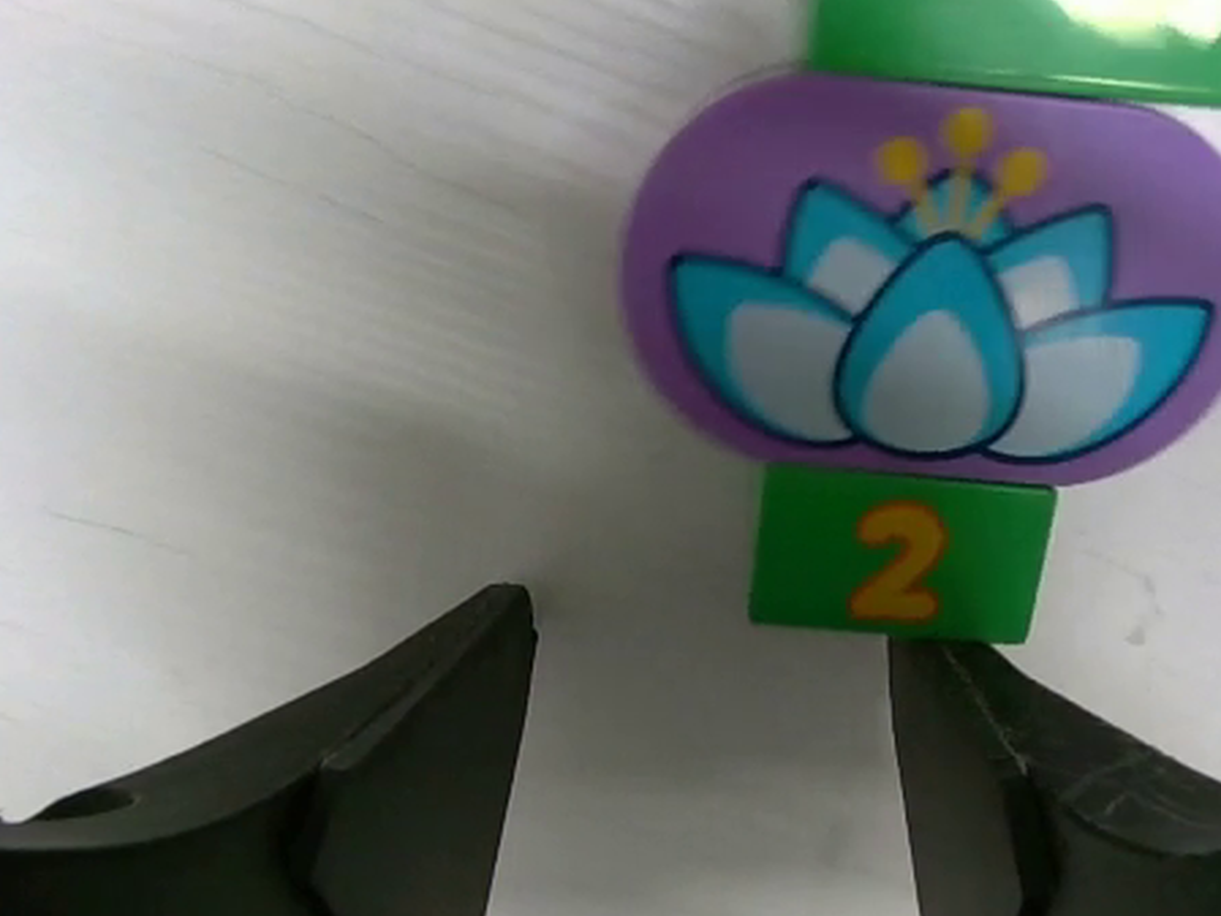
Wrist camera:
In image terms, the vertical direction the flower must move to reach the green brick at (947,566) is down.
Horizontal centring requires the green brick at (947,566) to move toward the left.
